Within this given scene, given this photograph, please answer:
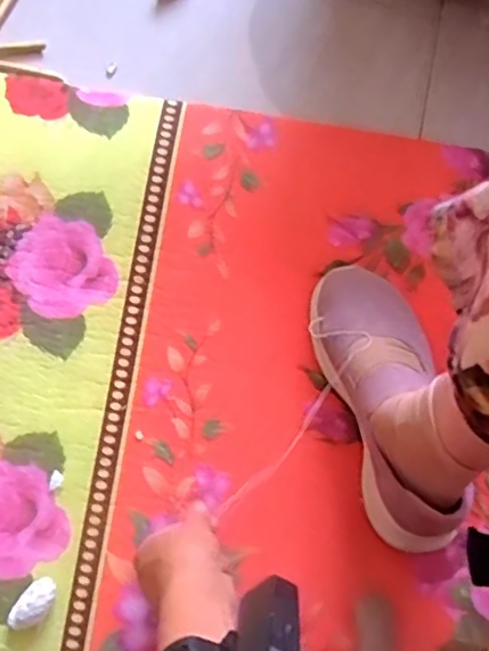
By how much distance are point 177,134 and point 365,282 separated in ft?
0.769

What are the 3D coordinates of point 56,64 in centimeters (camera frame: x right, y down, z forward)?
(-19.5, -27.1, 67.7)

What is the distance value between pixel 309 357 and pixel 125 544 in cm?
23.7

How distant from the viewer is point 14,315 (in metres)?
0.617

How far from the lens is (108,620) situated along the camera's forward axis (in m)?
0.578

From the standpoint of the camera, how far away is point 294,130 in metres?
0.679

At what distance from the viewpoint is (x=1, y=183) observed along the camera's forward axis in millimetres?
630

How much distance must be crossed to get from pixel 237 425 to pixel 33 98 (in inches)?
14.91

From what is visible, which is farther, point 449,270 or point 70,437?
point 70,437

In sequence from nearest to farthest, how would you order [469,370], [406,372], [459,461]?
[469,370] < [459,461] < [406,372]

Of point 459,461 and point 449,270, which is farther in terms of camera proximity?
point 459,461

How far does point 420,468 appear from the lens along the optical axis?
528mm

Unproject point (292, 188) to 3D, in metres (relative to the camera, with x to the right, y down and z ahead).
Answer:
(0.046, -0.135, 0.664)

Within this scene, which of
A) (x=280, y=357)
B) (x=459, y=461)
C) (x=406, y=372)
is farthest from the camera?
(x=280, y=357)

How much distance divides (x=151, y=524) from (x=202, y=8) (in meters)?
0.531

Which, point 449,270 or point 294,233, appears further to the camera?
point 294,233

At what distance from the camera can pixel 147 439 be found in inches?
24.00

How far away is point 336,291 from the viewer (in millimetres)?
623

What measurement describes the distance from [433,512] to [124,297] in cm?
32.4

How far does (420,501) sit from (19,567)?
1.123 feet

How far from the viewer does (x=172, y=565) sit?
46.0cm

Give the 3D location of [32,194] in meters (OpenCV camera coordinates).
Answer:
(-0.204, -0.127, 0.630)

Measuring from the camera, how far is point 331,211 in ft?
2.188
